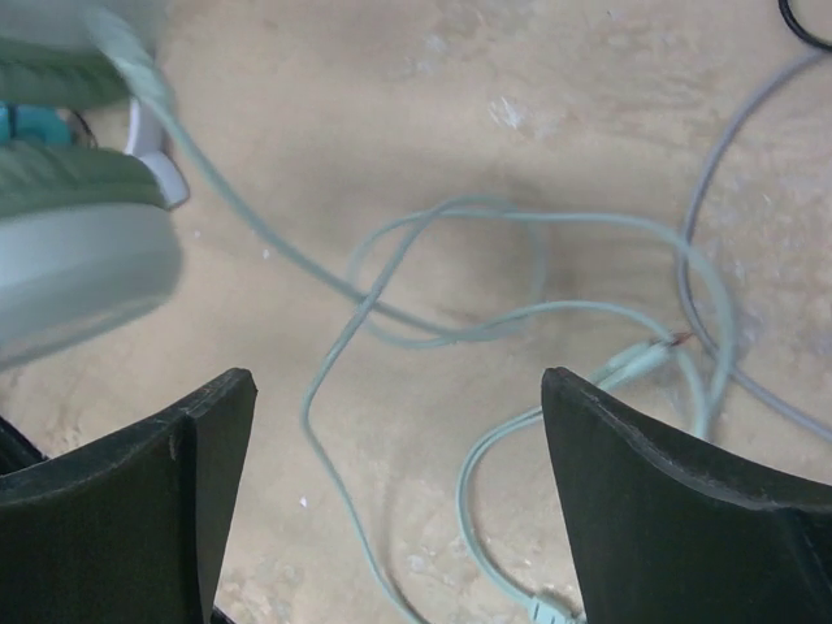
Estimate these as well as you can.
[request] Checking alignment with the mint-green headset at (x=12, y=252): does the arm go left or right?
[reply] It's left for the mint-green headset at (x=12, y=252).
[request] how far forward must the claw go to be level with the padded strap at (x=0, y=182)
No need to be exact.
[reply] About 0.03 m, forward only.
